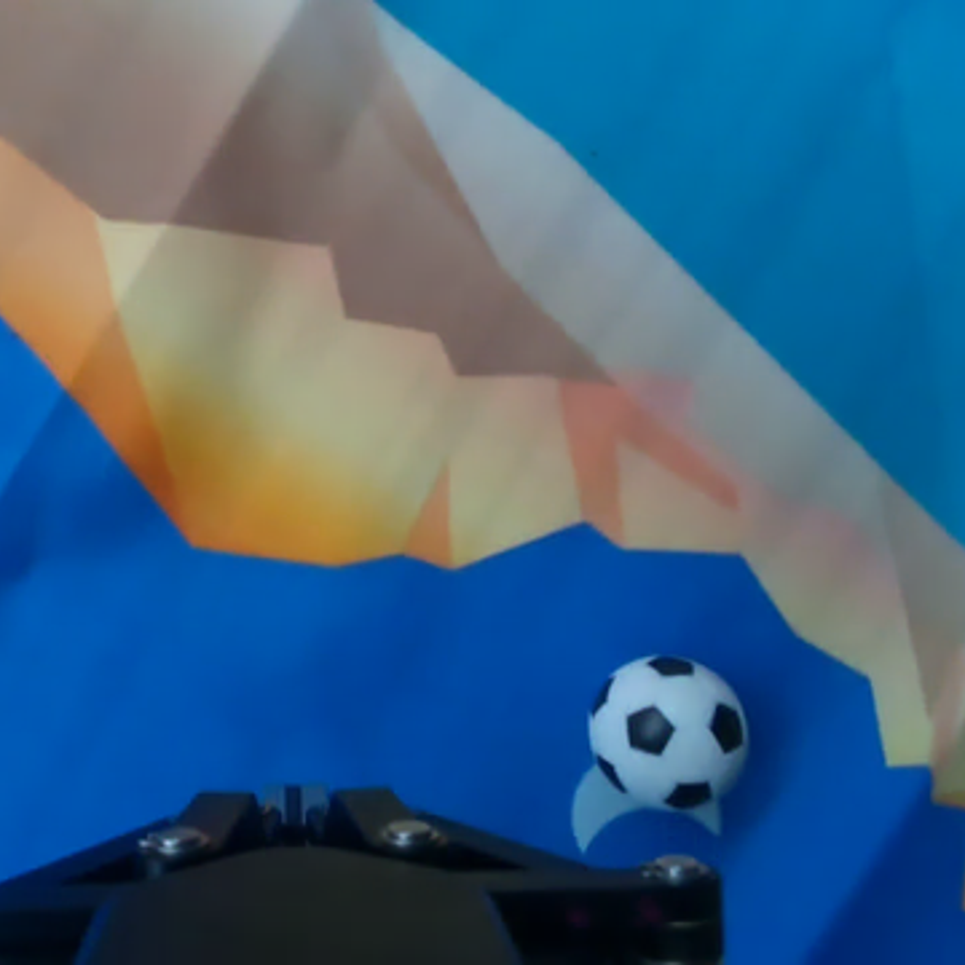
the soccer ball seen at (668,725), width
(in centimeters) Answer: Probably around 3.4 cm.
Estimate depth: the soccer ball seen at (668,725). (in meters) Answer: It's 0.275 m away.
